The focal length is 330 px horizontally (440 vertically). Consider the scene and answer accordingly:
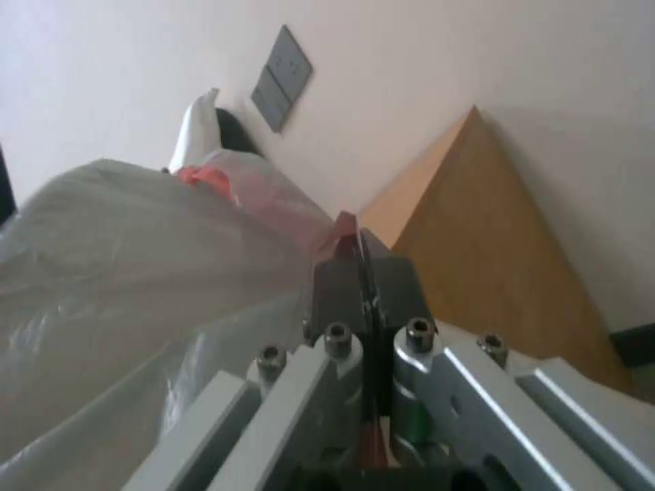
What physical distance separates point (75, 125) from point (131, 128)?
467mm

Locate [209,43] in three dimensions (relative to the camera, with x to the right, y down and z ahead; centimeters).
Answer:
(-28.7, -36.9, 80.8)

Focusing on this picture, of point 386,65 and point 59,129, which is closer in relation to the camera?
point 386,65

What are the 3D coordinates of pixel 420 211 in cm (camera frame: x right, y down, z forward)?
(10.4, -2.7, 36.4)

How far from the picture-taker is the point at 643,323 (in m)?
0.535

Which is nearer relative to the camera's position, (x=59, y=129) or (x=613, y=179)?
(x=613, y=179)

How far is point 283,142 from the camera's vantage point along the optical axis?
80.7 centimetres

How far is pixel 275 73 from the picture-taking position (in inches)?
28.91

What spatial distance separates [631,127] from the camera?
44.4 cm

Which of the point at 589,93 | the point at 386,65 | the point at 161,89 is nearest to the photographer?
the point at 589,93

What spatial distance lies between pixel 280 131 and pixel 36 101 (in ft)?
4.884

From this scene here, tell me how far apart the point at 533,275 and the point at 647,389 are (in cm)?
27.4

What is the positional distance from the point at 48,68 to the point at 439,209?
5.462 ft

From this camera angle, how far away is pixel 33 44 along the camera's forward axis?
1.321m

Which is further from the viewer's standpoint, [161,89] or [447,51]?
[161,89]

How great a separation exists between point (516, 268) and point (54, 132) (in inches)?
77.91

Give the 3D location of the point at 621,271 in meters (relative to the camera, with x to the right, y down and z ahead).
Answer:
(0.473, 0.033, 0.520)

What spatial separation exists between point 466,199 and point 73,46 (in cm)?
138.7

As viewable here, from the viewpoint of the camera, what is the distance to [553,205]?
1.757ft

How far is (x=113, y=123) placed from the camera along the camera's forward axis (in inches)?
48.27

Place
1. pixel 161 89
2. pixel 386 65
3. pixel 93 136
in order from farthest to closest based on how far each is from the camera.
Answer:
pixel 93 136 → pixel 161 89 → pixel 386 65

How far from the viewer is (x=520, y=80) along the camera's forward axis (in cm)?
48.9

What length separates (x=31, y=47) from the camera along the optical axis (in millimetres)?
1344
